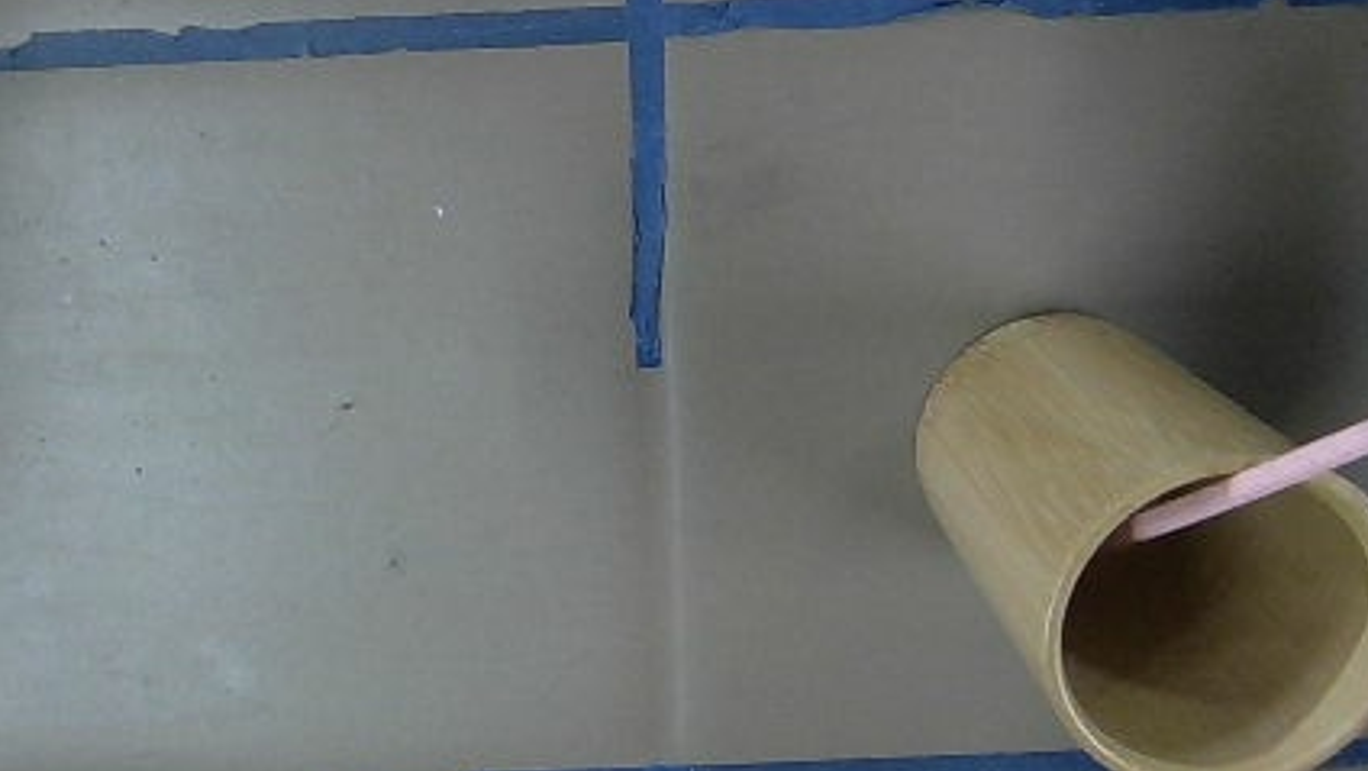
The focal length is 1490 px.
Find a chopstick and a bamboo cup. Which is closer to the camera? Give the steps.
Chopstick: at (1321, 459), depth ≈ 31.0 cm
Bamboo cup: at (1176, 598), depth ≈ 41.0 cm
Depths: 31.0 < 41.0
Closer to the camera: chopstick
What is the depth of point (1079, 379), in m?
0.384
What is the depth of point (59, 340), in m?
0.446
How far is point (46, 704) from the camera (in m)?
0.475
